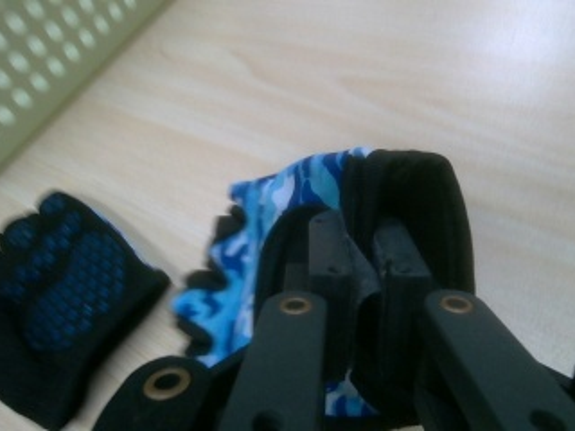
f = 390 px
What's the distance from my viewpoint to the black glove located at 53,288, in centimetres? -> 19.2 centimetres.
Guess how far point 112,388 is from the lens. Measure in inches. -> 6.3 inches.
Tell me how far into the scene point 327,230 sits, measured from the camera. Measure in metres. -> 0.094 metres.
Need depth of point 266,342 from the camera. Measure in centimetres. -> 6.2 centimetres.
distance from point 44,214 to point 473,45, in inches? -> 9.7 inches.
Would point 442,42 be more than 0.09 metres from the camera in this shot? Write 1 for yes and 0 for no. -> 1
